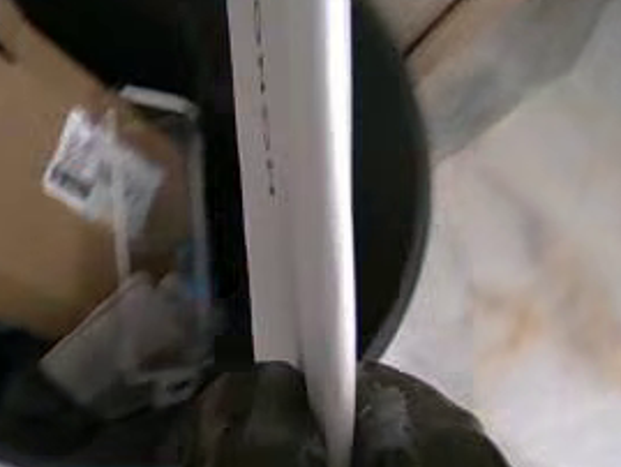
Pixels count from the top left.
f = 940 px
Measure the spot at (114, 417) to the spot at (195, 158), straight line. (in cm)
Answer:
17.6 cm.
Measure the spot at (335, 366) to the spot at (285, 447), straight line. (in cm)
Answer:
1.3 cm.
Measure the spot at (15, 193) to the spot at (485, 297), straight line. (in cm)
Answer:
42.7 cm.
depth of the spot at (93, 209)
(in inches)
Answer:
22.3 in.
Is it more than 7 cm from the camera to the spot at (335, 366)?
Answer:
Yes.
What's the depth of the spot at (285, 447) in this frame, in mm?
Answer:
72 mm.
